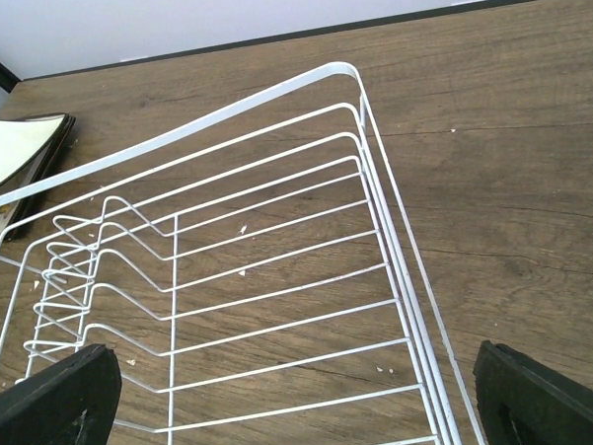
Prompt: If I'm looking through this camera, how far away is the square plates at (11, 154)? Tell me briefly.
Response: The camera is 52.0 centimeters from the square plates at (11, 154).

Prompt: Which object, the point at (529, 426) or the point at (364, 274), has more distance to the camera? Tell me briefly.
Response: Probably the point at (364, 274).

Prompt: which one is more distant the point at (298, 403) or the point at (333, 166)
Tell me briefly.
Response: I'd go with the point at (333, 166).

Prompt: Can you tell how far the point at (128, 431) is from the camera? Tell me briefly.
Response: I'd say 32.7 centimeters.

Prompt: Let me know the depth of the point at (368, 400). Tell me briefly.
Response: It's about 27.7 centimeters away.

